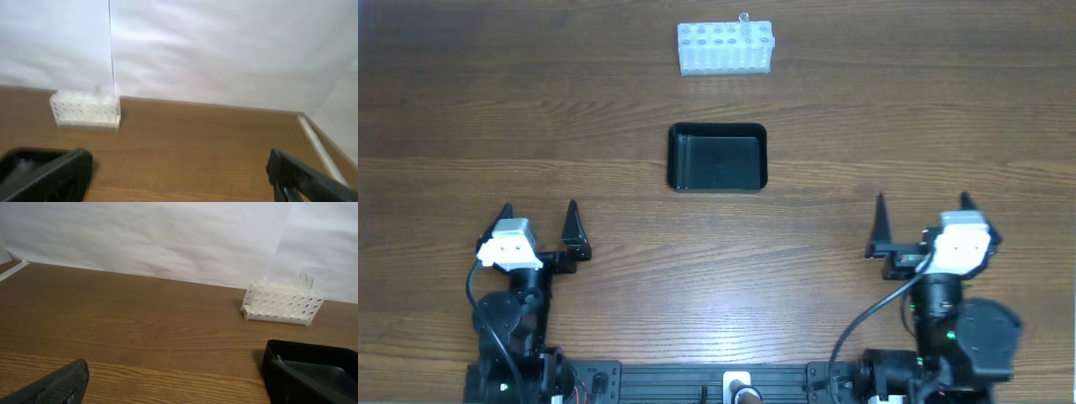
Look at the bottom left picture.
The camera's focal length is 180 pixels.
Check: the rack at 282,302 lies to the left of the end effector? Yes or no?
no

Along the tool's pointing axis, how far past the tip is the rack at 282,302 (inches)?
around 14 in

